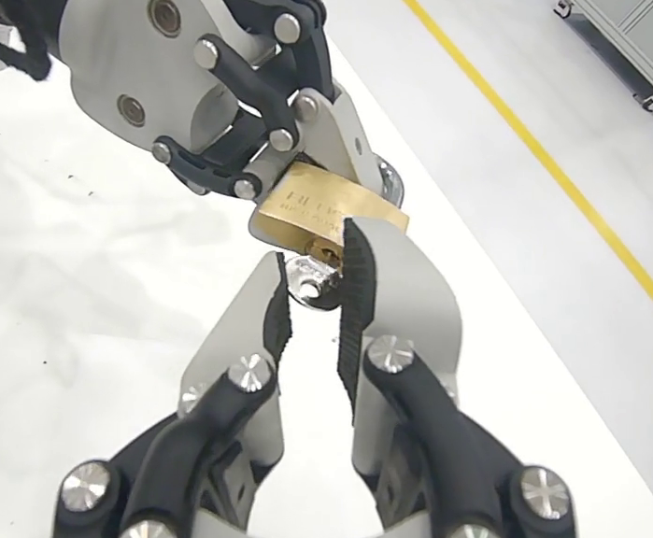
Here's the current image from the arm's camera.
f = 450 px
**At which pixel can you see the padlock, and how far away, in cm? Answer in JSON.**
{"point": [330, 210], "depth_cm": 15.8}

